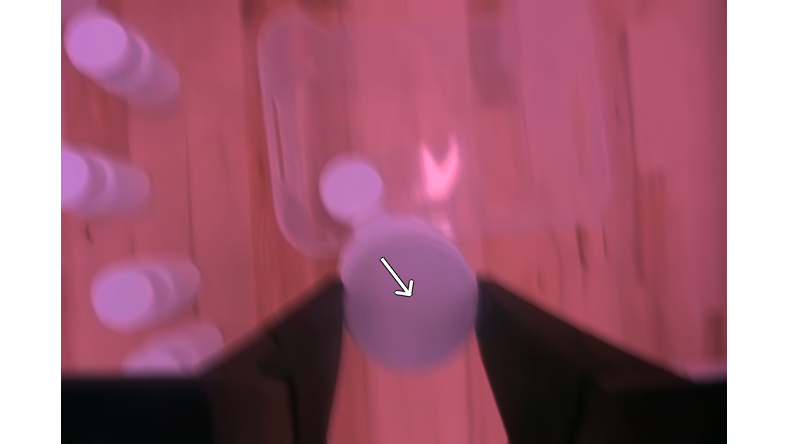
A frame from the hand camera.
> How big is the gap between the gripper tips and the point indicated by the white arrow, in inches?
Around 0.3 inches to the point indicated by the white arrow.
